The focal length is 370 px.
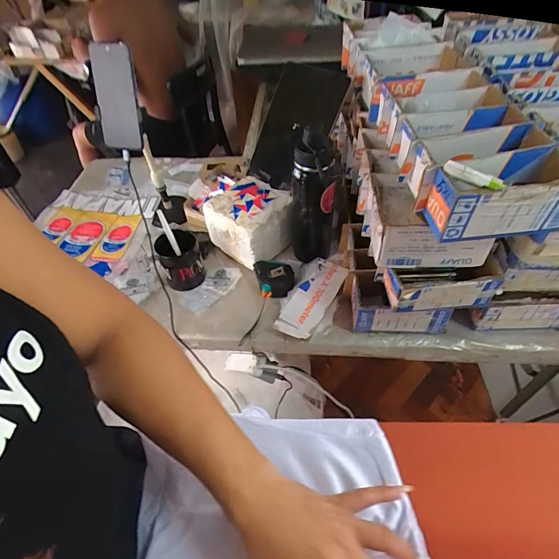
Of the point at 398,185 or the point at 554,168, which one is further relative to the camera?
the point at 398,185

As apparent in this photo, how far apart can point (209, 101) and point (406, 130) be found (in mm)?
1643

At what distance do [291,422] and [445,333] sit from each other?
358 millimetres

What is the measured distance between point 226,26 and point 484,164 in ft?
7.545

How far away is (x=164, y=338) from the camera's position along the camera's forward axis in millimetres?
359

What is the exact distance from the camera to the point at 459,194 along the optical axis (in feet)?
1.287

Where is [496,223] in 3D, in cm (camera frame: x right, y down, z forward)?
(25.4, -6.6, 43.1)

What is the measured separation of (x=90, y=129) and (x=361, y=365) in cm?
169.5

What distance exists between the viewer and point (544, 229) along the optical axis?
1.471ft

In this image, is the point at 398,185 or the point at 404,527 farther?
the point at 398,185

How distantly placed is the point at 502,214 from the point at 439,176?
8.2 centimetres

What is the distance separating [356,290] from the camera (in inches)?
26.23

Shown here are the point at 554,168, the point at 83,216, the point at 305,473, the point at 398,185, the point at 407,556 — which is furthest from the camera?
the point at 83,216

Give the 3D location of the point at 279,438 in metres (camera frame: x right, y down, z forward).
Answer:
(0.000, 0.179, 0.413)

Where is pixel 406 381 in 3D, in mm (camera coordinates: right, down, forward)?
(509, 409, 1482)

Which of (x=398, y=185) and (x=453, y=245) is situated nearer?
(x=453, y=245)

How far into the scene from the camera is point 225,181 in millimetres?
851

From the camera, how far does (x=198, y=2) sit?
236.1 centimetres

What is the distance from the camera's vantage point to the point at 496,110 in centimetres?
52.9

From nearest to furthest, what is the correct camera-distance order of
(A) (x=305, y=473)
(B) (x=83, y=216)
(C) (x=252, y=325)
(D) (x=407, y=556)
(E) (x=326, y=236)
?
(D) (x=407, y=556)
(A) (x=305, y=473)
(C) (x=252, y=325)
(E) (x=326, y=236)
(B) (x=83, y=216)

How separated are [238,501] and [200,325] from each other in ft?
1.342

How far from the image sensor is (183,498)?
38.0cm

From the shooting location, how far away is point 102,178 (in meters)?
1.106
